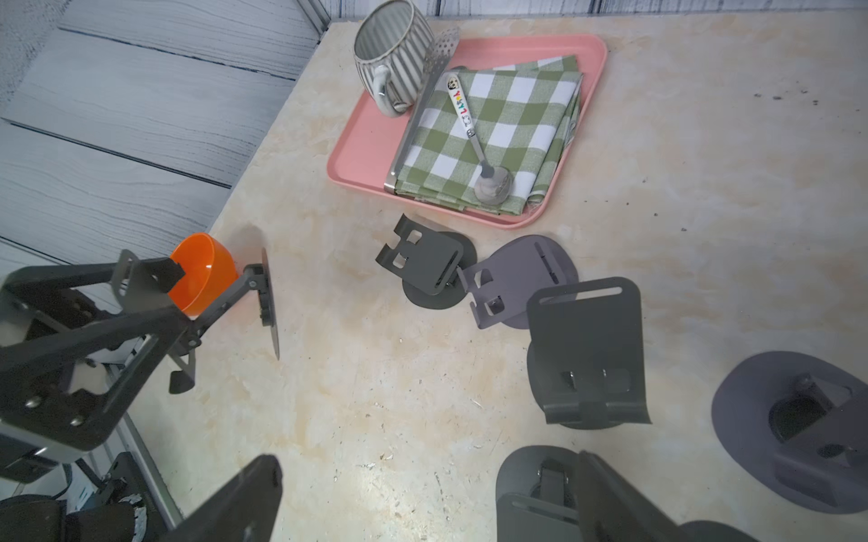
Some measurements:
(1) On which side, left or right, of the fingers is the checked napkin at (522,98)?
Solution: Right, that's it.
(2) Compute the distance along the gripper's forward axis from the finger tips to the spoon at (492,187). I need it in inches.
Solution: Approximately 9.7 inches.
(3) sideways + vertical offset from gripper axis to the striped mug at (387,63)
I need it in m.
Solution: Aligning the claw with the striped mug at (387,63) in the end effector's frame takes 0.049 metres to the left and 0.146 metres up.
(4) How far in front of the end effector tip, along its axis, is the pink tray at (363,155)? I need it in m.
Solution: 0.392 metres in the pointing direction.
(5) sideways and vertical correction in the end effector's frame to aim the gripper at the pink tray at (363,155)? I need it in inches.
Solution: The alignment correction needed for the pink tray at (363,155) in the gripper frame is 3.7 inches to the left and 2.1 inches up.
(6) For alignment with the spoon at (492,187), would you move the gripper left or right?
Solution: Going by the photo, right.
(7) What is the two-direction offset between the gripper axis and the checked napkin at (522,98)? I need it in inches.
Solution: Go 3.9 inches to the right and 4.4 inches up.
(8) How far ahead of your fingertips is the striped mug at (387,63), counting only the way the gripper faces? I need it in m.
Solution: About 0.344 metres.
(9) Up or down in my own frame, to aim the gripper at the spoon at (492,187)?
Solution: For pointing at the spoon at (492,187), the required vertical shift in gripper coordinates is up.
